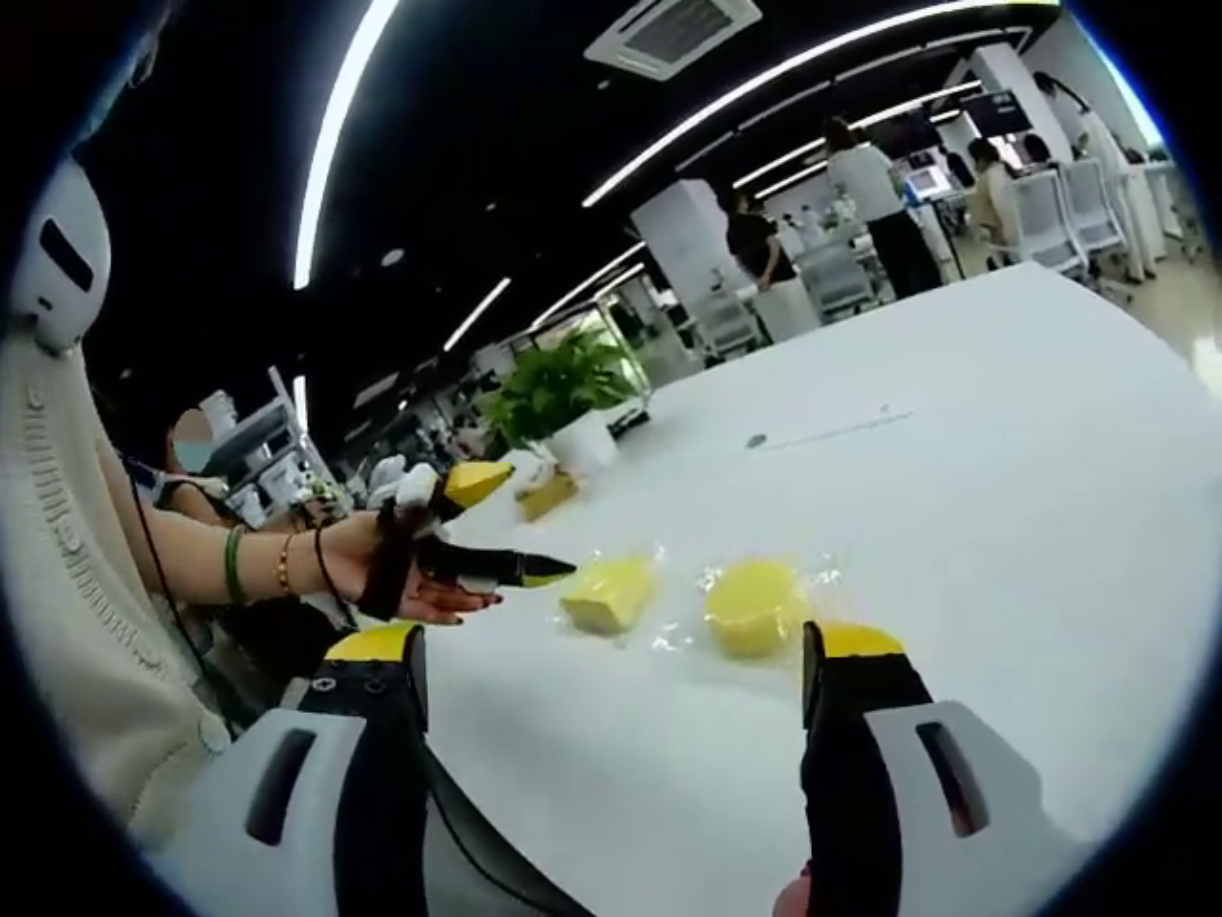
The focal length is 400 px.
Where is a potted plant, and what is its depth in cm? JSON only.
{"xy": [558, 390], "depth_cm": 86.7}
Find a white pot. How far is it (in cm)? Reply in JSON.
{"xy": [583, 447], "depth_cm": 91.3}
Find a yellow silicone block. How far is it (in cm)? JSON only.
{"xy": [608, 593], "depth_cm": 39.1}
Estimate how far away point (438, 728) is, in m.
0.359
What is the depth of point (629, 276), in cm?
531.3
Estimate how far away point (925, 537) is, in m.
0.253
